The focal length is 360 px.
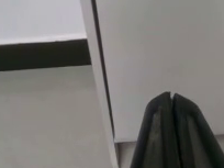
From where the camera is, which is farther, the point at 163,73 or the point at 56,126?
the point at 56,126

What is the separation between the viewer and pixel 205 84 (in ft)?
1.146

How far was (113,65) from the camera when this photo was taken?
320 millimetres

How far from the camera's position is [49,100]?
2.005ft

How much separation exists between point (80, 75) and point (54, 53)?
0.188 feet

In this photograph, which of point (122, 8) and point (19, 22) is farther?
point (19, 22)

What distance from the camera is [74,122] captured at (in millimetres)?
584

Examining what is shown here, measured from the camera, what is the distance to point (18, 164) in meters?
0.549

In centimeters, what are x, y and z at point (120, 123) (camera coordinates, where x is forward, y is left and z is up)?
(39.4, -0.9, -4.4)

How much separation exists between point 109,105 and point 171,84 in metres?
0.069

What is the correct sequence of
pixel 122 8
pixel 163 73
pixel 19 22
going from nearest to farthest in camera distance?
pixel 122 8
pixel 163 73
pixel 19 22

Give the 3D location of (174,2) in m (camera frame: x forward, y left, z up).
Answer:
(0.270, -0.046, 0.059)

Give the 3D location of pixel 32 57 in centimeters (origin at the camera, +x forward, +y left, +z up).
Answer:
(63.0, 13.4, 4.3)

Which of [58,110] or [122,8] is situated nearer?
[122,8]

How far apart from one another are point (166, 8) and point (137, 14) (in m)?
0.022

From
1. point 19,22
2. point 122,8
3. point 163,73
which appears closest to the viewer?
point 122,8

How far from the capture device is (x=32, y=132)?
57.9 cm

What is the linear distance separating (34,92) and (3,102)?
52 millimetres

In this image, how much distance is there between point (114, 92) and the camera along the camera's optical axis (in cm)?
35.0

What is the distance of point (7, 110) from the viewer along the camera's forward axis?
0.605 metres

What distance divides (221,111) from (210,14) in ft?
0.476

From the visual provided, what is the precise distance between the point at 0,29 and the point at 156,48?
35.4 centimetres

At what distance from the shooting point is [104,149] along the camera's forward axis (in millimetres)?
556
